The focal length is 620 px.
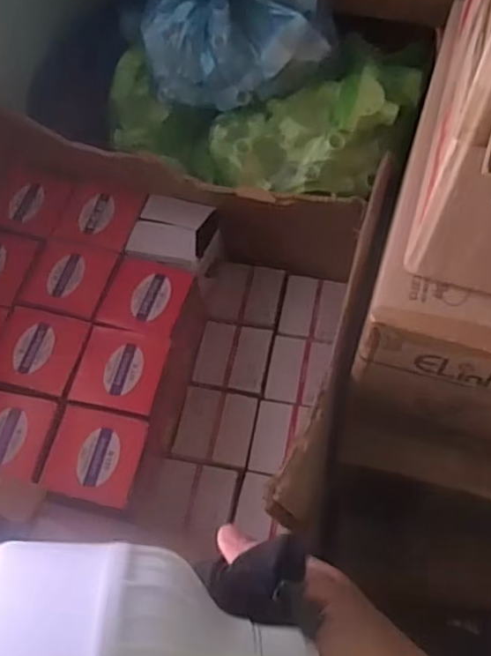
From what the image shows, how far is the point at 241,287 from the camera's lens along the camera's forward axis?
43.48 inches

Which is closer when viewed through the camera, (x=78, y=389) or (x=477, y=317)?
(x=477, y=317)

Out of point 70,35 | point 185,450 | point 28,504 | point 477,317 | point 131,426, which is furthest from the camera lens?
point 70,35

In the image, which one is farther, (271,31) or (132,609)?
(271,31)

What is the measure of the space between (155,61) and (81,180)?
24.6 centimetres

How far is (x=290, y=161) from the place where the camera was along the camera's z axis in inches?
34.74

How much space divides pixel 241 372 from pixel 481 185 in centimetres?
61.0

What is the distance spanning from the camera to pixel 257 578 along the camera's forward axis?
301 millimetres

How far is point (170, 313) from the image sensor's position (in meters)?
0.91

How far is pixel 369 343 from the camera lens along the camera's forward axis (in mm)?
616

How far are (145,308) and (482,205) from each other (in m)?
0.54

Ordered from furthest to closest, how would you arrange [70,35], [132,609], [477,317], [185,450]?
[70,35], [185,450], [477,317], [132,609]

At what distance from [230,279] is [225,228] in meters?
0.09

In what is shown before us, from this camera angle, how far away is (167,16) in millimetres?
859

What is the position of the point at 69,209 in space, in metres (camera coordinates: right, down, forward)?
(-0.288, -0.193, 1.006)

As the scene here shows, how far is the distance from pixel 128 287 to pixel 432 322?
503mm

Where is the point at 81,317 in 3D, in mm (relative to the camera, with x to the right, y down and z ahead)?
(-241, -15, 900)

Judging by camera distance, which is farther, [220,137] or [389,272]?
[220,137]

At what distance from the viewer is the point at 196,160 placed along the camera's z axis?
3.147 ft

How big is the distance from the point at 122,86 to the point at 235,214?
273 millimetres

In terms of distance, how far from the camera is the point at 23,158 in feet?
3.26

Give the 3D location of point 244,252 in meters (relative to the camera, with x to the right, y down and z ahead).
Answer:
(-0.002, -0.133, 1.101)

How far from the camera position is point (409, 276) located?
59.4 centimetres
